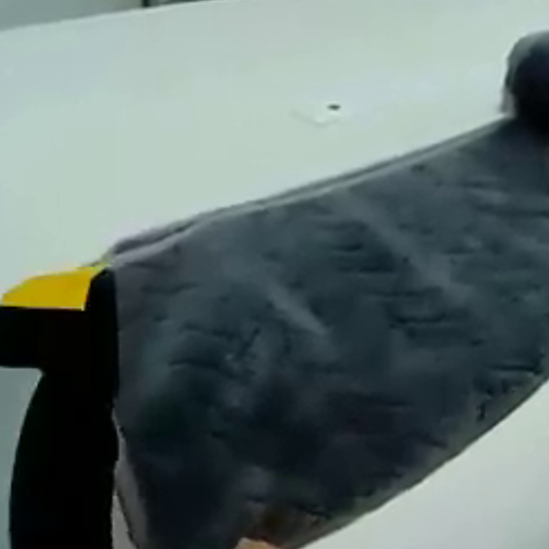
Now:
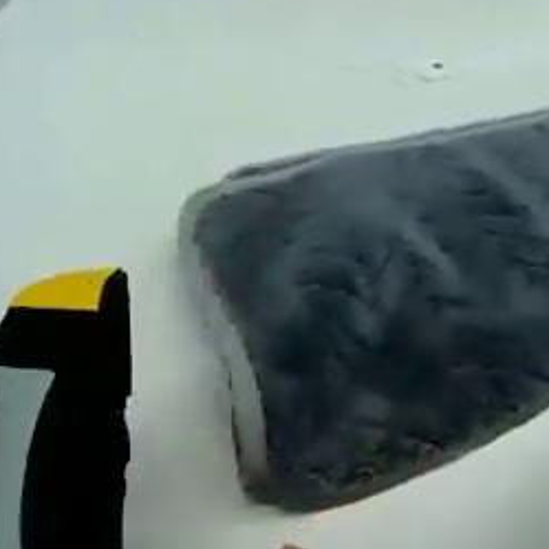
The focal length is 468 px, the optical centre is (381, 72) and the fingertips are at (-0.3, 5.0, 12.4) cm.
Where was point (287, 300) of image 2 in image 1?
[161, 381]
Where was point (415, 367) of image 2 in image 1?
[292, 440]
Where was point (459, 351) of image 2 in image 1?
[338, 420]
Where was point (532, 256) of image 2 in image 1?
[413, 311]
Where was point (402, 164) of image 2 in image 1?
[275, 224]
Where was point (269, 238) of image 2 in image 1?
[147, 314]
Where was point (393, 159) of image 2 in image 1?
[267, 220]
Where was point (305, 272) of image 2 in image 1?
[177, 350]
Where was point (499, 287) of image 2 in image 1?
[378, 349]
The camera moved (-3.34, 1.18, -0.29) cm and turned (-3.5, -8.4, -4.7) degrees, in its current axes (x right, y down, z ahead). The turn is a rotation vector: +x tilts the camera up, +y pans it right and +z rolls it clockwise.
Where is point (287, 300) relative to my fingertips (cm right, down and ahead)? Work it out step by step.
Match in image 1: (161, 381)
Lens distortion: too large to triangulate
Depth by eye ≈ 14.7 cm
Right of the camera ≈ -3.3 cm
Down from the camera ≈ 8.0 cm
Offset = (right, down, depth) - fingertips = (-3.3, 8.0, 14.7) - (-0.3, 5.0, 12.4) = (-3.0, 3.0, 2.3) cm
Between the fingers? no
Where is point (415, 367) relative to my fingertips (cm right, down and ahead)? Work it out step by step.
Match in image 1: (292, 440)
Lens distortion: too large to triangulate
Depth by eye ≈ 13.1 cm
Right of the camera ≈ 1.1 cm
Down from the camera ≈ 9.7 cm
Offset = (right, down, depth) - fingertips = (1.1, 9.7, 13.1) - (-0.3, 5.0, 12.4) = (1.4, 4.7, 0.7) cm
Between the fingers? no
